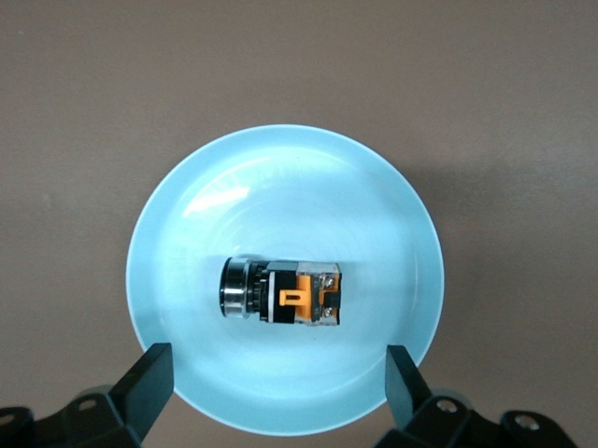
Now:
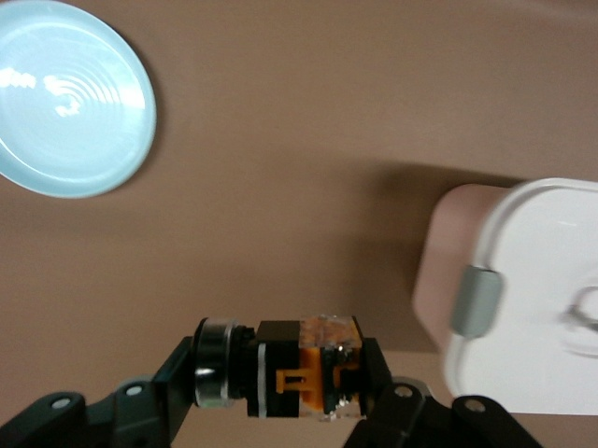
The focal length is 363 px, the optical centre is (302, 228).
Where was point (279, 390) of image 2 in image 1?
moved
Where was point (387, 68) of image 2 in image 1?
out of view
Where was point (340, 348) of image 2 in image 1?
moved
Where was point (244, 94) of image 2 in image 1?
[571, 197]
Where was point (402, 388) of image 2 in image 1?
on the gripper
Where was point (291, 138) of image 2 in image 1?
out of view
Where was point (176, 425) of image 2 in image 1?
on the gripper
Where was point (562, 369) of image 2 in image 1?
out of view
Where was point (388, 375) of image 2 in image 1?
on the gripper
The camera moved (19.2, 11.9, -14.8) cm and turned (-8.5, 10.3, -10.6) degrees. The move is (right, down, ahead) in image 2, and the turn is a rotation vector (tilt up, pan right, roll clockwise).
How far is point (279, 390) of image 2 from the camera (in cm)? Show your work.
Match in image 1: it moved, so can't triangulate
Depth by eye ≈ 13.0 cm
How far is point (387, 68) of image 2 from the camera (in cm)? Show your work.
Match in image 1: out of view, so can't triangulate
Depth by eye ≈ 40.8 cm
